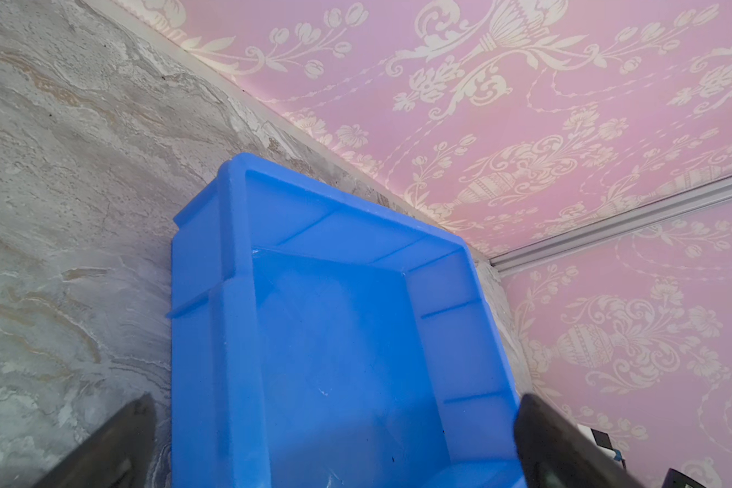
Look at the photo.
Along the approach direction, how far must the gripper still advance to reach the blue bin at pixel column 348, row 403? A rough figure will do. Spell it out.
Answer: Seven inches.
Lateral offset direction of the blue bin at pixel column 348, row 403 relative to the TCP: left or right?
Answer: Right.
